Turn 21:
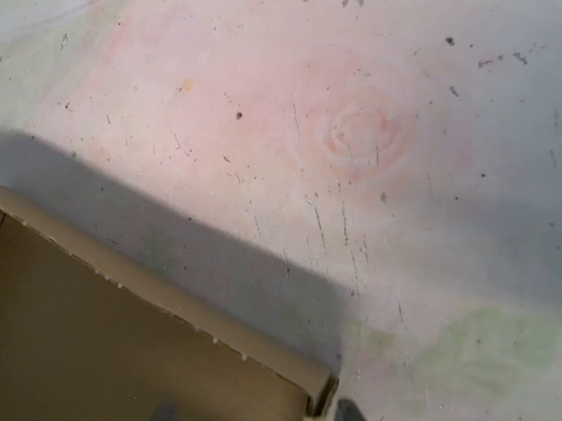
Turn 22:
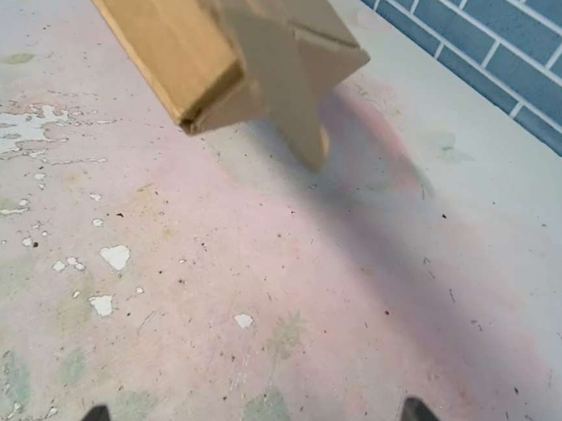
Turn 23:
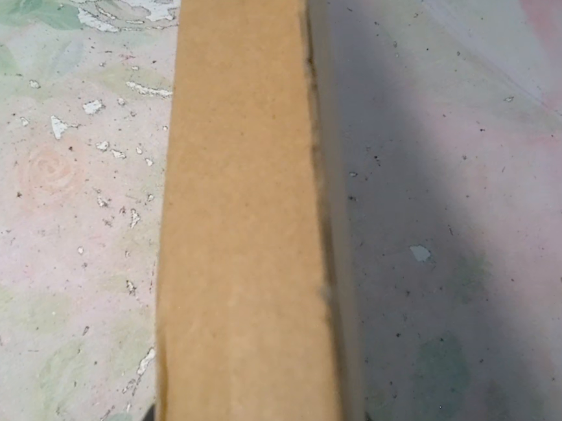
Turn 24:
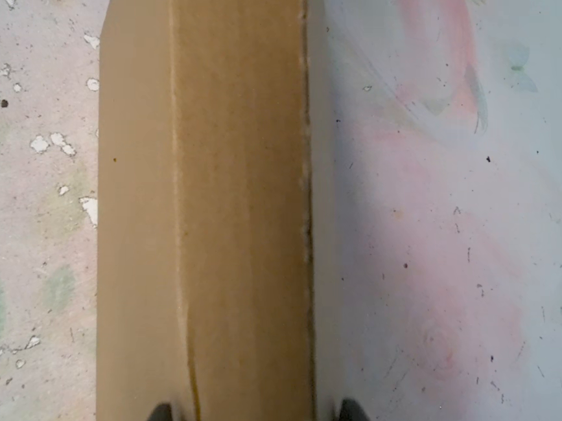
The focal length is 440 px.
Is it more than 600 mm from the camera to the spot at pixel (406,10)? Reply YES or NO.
NO
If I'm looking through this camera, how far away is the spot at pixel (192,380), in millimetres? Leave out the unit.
87
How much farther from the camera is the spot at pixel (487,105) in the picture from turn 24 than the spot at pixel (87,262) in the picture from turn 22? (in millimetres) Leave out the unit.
63
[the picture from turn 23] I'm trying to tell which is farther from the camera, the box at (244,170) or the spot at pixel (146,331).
spot at pixel (146,331)
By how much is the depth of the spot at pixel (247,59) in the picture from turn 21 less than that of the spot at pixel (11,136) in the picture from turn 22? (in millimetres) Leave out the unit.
143
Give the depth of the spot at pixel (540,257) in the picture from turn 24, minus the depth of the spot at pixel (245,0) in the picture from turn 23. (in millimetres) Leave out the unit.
270
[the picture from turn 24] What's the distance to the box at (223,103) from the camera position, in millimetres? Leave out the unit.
94
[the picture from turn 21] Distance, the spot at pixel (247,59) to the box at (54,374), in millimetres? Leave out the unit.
177
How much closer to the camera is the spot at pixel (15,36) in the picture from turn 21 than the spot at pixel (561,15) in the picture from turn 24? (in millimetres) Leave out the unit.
181
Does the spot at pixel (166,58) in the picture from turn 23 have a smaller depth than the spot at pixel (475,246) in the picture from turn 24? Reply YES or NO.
YES
